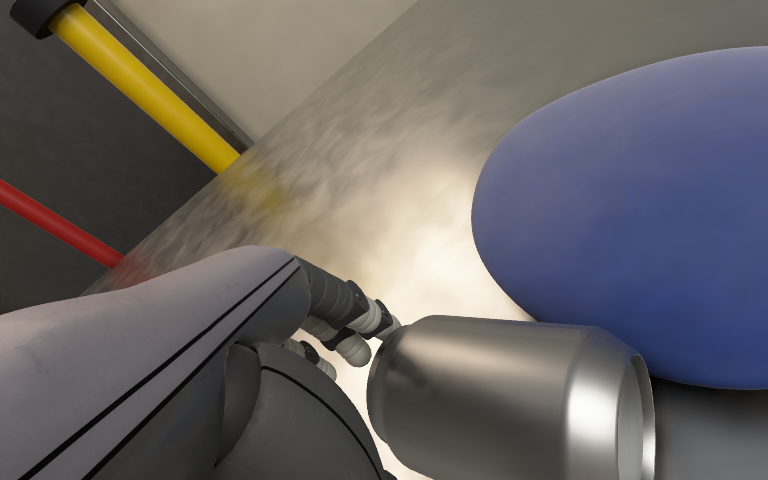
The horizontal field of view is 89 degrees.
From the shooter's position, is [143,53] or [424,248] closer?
[424,248]

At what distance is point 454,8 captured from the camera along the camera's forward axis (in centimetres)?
64.9

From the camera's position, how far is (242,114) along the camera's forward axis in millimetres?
1673

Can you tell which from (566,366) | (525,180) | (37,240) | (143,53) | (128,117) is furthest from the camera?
(37,240)

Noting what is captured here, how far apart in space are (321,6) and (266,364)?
68.75 inches

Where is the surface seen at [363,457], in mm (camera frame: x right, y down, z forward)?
(-4, 44, 79)

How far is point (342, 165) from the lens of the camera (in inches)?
20.28

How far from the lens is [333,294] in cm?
14.6

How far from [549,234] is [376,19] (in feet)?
5.416

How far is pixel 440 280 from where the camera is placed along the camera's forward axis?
0.279m

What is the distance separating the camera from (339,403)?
0.080 meters

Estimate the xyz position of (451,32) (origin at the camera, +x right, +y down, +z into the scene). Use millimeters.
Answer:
(100, -308, 586)

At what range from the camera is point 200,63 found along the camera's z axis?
60.63 inches

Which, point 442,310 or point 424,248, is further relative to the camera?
point 424,248

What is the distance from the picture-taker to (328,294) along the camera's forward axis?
143 mm

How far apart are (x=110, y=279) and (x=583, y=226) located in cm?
102.1

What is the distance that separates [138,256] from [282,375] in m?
0.971

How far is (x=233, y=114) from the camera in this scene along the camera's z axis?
166.5 centimetres

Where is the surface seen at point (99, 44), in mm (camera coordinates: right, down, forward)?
(-750, -515, 1039)

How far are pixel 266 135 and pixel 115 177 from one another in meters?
1.064

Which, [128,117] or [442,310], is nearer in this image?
[442,310]

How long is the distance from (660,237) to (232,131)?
1.653 m

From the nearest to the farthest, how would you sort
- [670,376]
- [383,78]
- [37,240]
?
[670,376], [383,78], [37,240]
